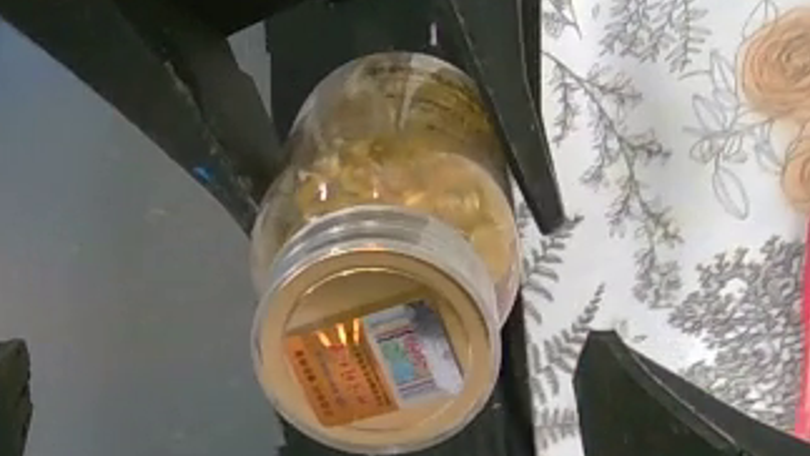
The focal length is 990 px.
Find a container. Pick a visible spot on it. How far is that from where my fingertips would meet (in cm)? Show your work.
Where the fingertips would meet: pixel (305, 360), depth: about 14.9 cm
Container: pixel (382, 234), depth: about 15.4 cm
Forward = object depth - fingertip depth = 15.4 - 14.9 = 0.5 cm
Right of the fingertips: about 1.2 cm
Down from the fingertips: about -1.9 cm
Straight-line distance = sqrt(forward^2 + right^2 + down^2) = sqrt(0.5^2 + 1.2^2 + (-1.9)^2) = 2.3 cm
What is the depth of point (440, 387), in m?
0.157
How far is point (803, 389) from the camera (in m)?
0.294
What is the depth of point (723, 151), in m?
0.342
